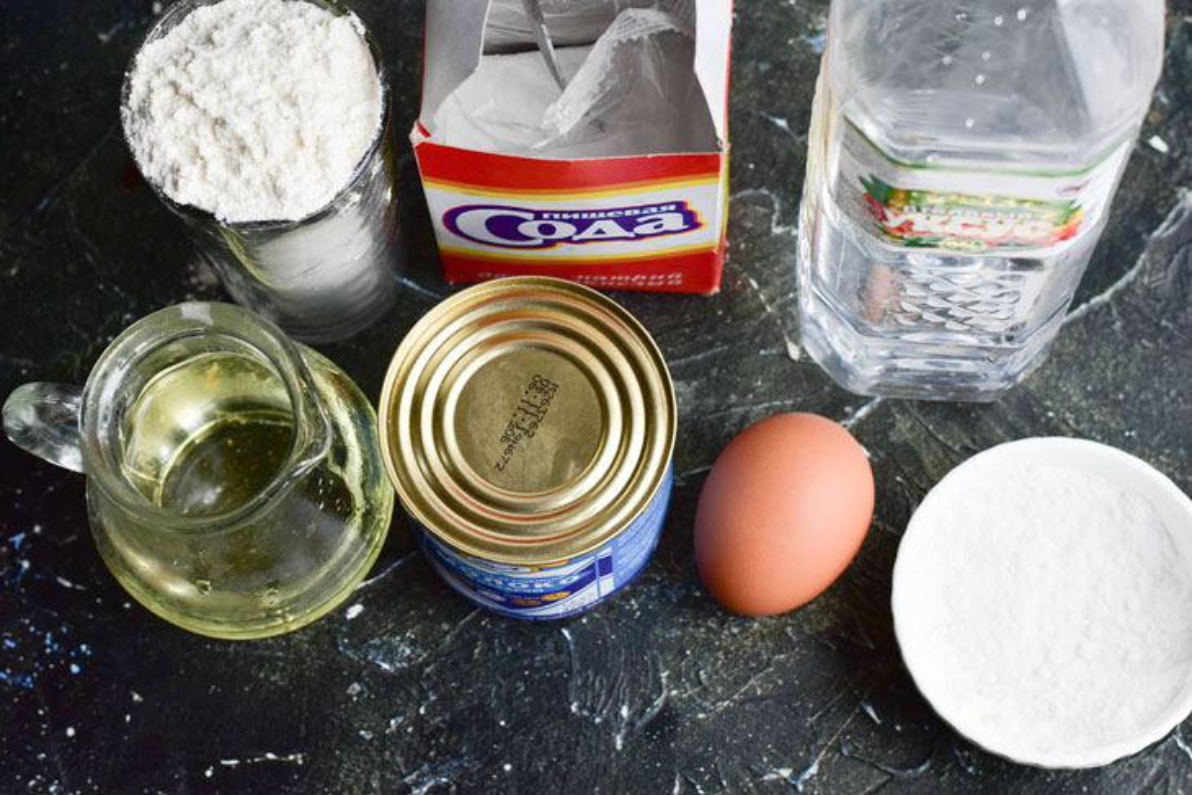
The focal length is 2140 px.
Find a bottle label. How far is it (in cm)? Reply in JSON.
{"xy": [972, 199], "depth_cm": 53.0}
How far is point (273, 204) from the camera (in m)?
0.567
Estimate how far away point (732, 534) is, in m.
0.574
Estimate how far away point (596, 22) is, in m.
0.630
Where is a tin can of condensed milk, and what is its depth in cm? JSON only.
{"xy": [531, 444], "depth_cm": 57.0}
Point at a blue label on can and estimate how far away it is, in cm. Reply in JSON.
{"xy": [555, 578], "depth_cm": 56.9}
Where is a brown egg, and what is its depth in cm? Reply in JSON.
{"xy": [782, 513], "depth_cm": 56.8}
